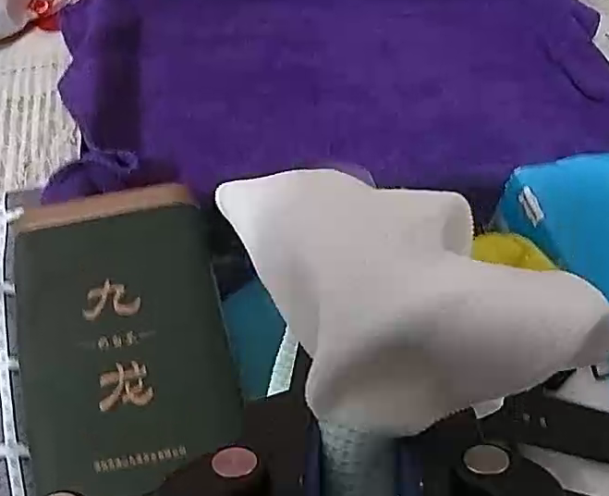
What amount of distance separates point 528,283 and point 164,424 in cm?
13.4

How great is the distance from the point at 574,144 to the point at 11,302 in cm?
33.5

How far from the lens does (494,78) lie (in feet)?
1.17

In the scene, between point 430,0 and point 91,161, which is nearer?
point 91,161

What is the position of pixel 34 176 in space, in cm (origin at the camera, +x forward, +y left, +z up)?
(30.0, 15.6, 3.9)

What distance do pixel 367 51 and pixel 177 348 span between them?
0.25 metres

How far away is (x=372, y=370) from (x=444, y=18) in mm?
367

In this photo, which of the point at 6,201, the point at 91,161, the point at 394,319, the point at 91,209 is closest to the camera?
the point at 394,319

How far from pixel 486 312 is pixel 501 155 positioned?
0.27m

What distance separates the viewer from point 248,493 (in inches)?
2.96

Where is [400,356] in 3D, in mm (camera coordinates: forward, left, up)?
(83, -14, -16)

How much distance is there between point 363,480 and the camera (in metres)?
0.09

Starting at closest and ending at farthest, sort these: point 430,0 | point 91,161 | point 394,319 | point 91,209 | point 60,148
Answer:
point 394,319, point 91,209, point 91,161, point 60,148, point 430,0

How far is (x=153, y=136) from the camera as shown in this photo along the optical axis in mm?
309

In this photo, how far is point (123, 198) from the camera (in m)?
0.22

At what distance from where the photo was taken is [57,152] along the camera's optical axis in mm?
310

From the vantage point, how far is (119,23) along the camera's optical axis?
1.072ft

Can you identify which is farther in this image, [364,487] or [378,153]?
[378,153]

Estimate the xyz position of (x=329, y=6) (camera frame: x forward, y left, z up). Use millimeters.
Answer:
(381, -16, 172)

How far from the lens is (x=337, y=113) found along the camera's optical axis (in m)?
0.33

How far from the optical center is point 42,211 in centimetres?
21.2

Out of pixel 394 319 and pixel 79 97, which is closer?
pixel 394 319

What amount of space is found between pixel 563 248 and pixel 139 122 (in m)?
0.23
